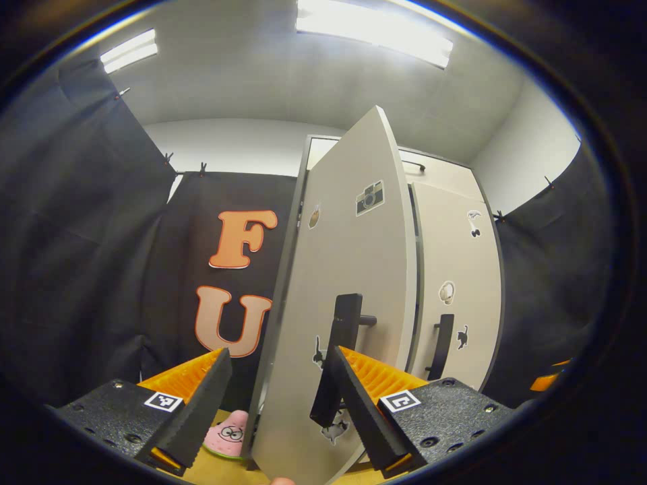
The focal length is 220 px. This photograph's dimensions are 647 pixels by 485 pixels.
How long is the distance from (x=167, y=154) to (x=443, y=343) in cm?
143.5

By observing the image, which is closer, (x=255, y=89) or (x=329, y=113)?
(x=255, y=89)

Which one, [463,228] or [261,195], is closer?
[463,228]

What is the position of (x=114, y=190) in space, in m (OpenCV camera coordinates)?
(-0.710, -0.217, 0.459)

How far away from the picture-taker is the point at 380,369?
103 millimetres

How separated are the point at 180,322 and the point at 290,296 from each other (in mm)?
696

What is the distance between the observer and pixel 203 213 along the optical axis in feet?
2.97

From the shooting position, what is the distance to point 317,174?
1.404 feet

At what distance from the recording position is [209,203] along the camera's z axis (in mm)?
934

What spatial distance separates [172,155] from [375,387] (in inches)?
52.64

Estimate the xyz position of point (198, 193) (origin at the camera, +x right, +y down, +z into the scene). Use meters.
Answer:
(-0.635, -0.296, 0.952)

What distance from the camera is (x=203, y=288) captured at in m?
0.76

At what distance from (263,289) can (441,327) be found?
0.66m

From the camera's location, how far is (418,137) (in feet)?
5.81

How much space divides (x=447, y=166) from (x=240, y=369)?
110.5 cm

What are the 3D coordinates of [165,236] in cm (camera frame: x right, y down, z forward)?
(-71.1, -3.7, 78.7)

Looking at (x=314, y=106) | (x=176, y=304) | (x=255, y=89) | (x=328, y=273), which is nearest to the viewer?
(x=328, y=273)

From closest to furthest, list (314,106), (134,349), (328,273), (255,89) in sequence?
(328,273) → (134,349) → (255,89) → (314,106)

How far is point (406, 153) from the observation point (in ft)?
1.75

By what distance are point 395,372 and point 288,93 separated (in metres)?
2.05

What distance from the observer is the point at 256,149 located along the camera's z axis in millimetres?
1490

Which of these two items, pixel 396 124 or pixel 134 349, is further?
pixel 396 124

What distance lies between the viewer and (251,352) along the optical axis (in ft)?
2.36
